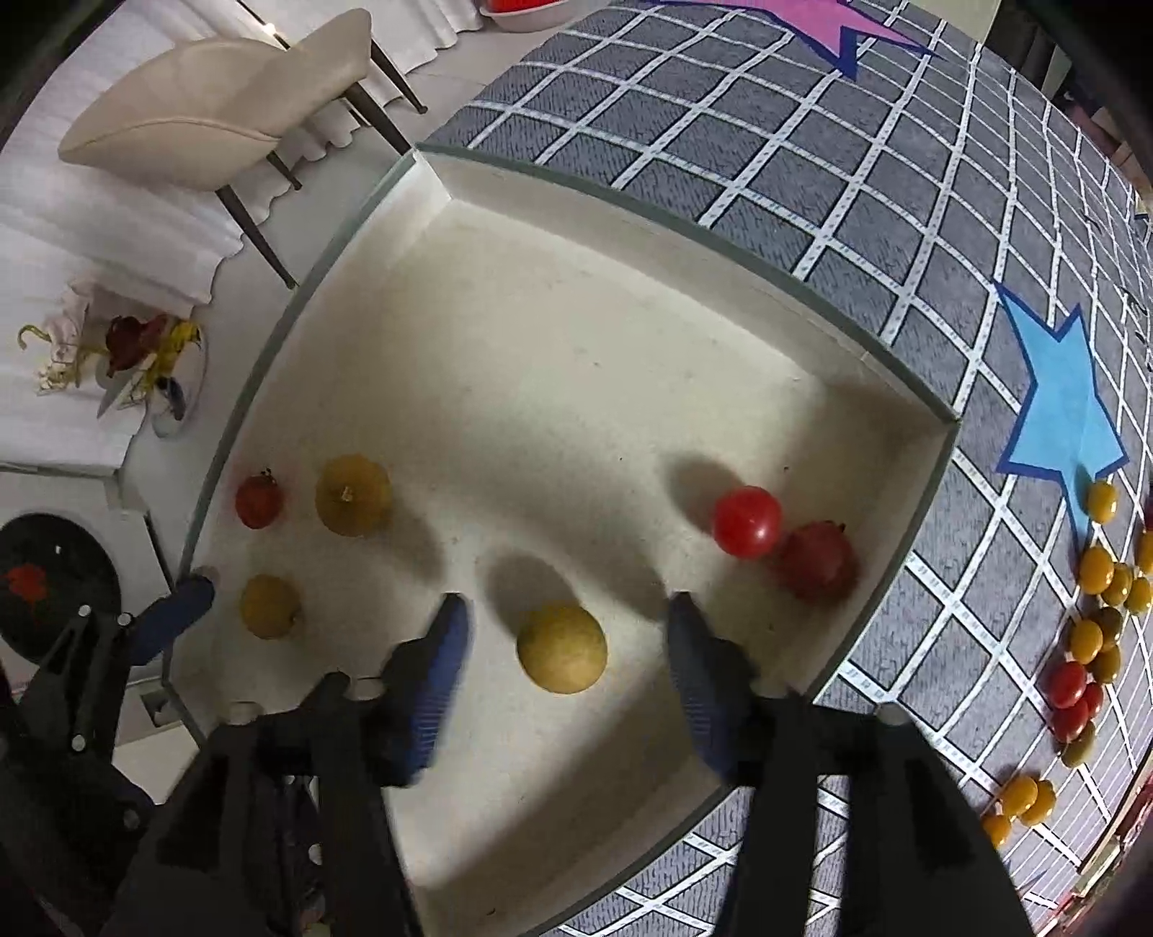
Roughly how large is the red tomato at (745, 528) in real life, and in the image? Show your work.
Real size ≈ 2.0 cm
Edge pixels: (742, 558), (750, 485)
Size in pixels = sqrt((750 - 742)^2 + (558 - 485)^2) = 73 px
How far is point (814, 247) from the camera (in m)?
0.127
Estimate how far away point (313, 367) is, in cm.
15.8
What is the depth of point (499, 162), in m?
0.120
